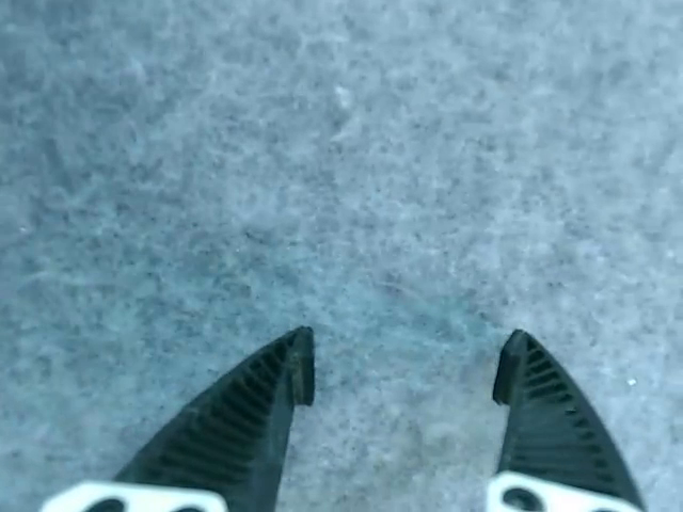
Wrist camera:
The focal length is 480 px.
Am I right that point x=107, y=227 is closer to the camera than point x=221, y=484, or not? nope
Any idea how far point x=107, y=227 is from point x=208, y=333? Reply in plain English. They're about 3.4 centimeters apart.
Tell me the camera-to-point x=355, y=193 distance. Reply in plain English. Looks like 11.7 centimeters.
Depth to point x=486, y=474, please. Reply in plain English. Roughly 12.4 centimeters from the viewpoint.
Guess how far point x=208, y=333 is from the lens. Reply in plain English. About 11.6 centimeters.
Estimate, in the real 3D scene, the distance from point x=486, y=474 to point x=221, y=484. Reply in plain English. 7.4 centimeters
